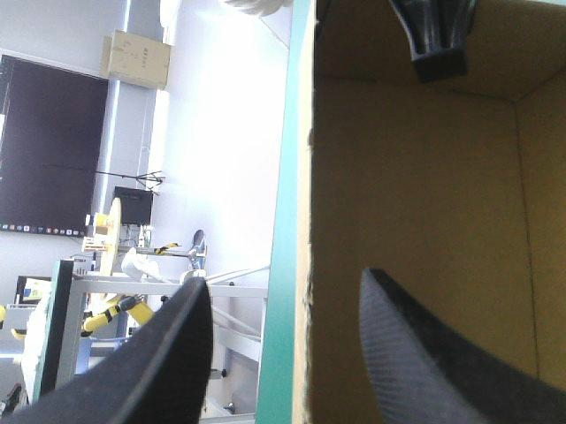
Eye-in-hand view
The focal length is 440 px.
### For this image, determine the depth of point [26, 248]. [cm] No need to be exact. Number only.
488

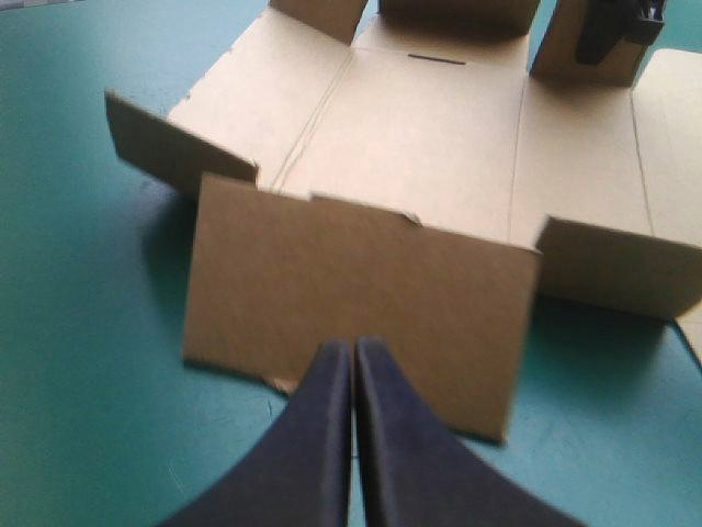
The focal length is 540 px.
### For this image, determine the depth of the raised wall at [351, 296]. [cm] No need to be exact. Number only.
29

